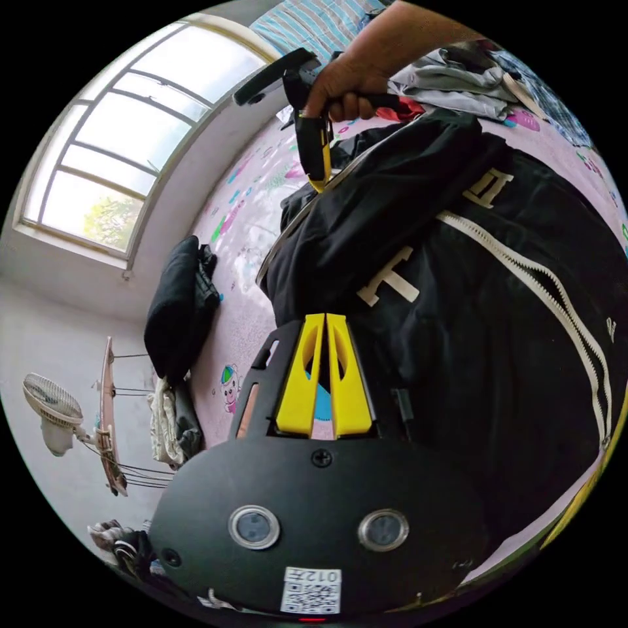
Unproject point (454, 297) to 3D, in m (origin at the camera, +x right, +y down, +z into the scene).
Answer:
(0.145, -0.023, 0.160)

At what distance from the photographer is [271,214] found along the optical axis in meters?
0.458

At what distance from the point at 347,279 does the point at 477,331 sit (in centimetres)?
16.0

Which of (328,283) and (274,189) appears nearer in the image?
(328,283)

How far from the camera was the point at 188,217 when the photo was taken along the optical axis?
51.79 inches

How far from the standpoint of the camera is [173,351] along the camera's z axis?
50.7 cm

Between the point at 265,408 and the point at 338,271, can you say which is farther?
the point at 338,271

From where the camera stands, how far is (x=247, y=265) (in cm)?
46.6

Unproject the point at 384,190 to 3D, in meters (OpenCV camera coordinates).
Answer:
(0.083, -0.157, 0.184)

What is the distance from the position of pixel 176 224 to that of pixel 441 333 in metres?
2.022

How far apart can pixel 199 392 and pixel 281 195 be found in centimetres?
67.7

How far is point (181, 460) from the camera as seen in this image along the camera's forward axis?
1.364 ft

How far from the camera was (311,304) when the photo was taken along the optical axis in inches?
9.66

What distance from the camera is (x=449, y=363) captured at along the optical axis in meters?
0.154

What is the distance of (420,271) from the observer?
190 mm

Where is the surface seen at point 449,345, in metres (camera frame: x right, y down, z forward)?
(0.134, 0.027, 0.157)

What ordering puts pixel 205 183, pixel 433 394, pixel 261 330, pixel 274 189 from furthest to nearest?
1. pixel 205 183
2. pixel 274 189
3. pixel 261 330
4. pixel 433 394

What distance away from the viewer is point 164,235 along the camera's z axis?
1.264 m

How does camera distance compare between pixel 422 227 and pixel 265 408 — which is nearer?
pixel 265 408

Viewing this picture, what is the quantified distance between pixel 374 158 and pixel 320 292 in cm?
21.4

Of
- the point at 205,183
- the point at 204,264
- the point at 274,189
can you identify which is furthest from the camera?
the point at 205,183

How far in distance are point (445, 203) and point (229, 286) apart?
54.4 centimetres

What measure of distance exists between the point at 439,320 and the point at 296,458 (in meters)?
0.186
